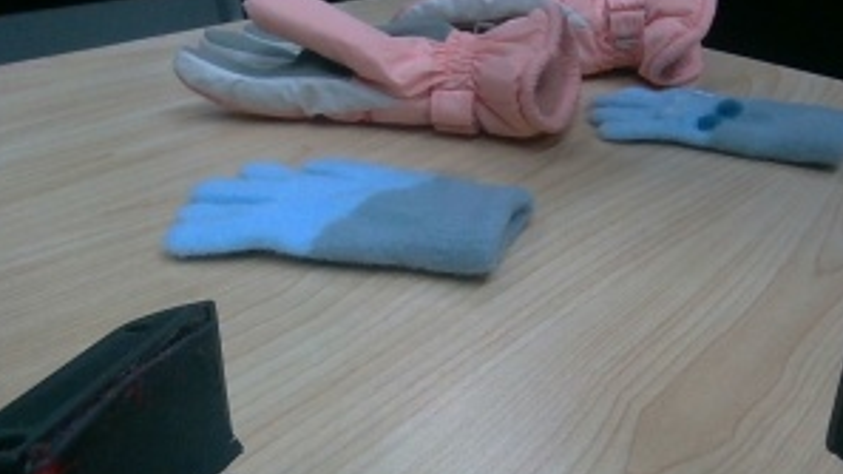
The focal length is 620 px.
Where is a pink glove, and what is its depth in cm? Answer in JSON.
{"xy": [464, 83], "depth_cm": 29.8}
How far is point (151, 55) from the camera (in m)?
0.424
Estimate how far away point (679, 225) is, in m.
0.253
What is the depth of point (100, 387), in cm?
6.5
